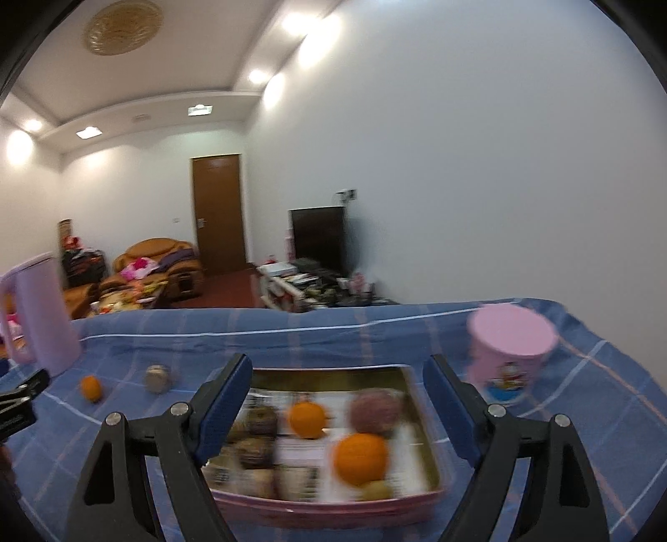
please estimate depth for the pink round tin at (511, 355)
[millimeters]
193 millimeters
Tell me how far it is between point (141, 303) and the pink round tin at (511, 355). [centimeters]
211.0 centimeters
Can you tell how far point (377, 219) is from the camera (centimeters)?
146.9 centimeters
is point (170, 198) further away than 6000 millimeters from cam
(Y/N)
N
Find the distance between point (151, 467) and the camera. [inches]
5.9 inches
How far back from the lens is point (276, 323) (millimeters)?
342 millimeters
